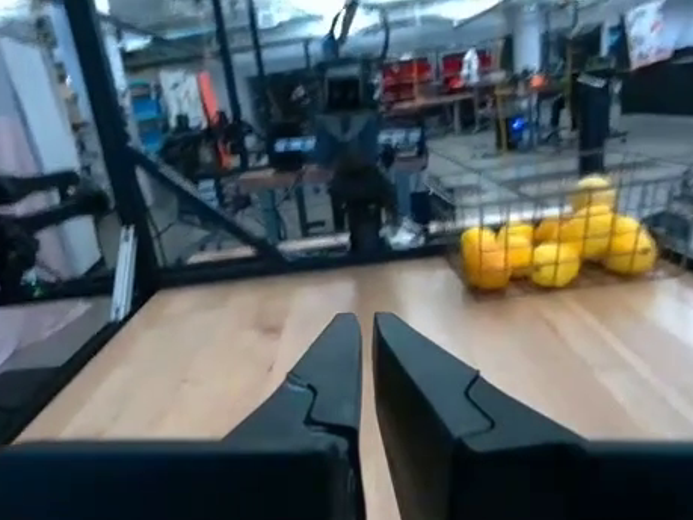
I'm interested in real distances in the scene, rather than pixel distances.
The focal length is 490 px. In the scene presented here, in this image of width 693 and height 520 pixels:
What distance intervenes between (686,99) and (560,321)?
454.9cm

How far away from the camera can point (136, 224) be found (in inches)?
29.00

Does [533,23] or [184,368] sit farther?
[533,23]

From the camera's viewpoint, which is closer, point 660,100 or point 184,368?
point 184,368

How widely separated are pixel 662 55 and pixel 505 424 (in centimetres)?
494.6

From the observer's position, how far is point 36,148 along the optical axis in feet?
9.86

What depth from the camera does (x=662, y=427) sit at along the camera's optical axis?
0.35 m

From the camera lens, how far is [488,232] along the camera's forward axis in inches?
25.08

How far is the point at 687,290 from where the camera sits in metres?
0.54

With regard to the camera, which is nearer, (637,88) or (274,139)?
(274,139)

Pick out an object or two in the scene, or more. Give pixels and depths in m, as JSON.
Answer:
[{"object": "table", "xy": [237, 348], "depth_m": 0.542}]

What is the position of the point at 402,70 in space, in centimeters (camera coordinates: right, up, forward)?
(48.8, 168.1, 436.2)

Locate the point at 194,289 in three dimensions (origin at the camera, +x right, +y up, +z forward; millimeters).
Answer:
(-239, -46, 751)

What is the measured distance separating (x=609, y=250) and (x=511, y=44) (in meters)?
4.28

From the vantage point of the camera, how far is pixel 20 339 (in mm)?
2720

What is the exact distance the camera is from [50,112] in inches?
125.46

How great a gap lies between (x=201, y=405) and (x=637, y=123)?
485.5 cm

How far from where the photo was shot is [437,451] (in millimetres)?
67
